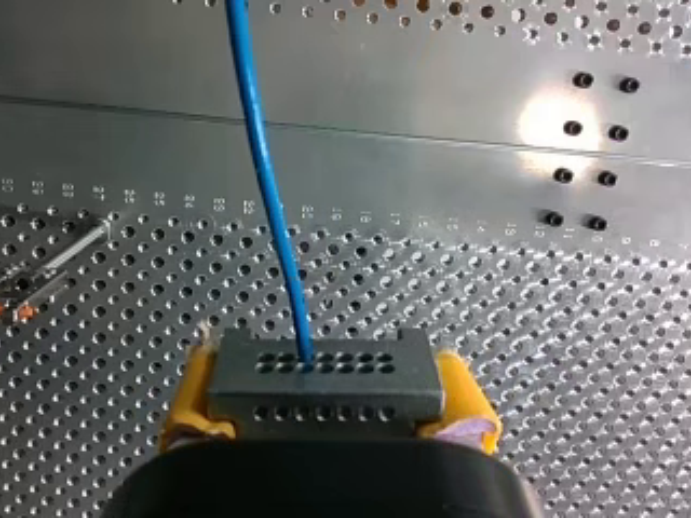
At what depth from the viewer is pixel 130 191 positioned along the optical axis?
0.431 meters

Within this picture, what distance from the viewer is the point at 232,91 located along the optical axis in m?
0.417

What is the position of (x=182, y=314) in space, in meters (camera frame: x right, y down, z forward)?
(-0.116, 0.039, 0.457)

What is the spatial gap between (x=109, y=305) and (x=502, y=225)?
0.917ft

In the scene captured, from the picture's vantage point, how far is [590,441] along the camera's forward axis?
0.503 meters

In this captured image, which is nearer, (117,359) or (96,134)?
(96,134)

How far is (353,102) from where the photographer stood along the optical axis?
42.3 cm

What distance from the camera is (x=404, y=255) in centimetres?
45.3

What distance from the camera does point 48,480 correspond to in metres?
0.491

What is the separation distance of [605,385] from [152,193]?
1.163 ft

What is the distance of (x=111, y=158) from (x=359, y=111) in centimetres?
16.6

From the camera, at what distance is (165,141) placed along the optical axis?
1.390 ft

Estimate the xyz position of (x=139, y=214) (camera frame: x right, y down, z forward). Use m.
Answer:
(-0.140, -0.030, 0.436)

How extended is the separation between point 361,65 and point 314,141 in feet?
0.183

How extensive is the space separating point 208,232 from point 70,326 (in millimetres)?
123

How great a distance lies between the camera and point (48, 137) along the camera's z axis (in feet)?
1.373

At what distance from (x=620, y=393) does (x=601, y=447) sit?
0.047 m

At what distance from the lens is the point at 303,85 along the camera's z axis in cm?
41.8

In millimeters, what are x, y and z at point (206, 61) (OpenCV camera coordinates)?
(-88, -125, 411)

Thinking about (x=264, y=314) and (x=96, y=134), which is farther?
(x=264, y=314)

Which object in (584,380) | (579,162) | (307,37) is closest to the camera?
(307,37)

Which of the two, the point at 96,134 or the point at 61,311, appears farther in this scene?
the point at 61,311

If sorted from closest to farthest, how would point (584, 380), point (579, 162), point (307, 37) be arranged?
point (307, 37) < point (579, 162) < point (584, 380)
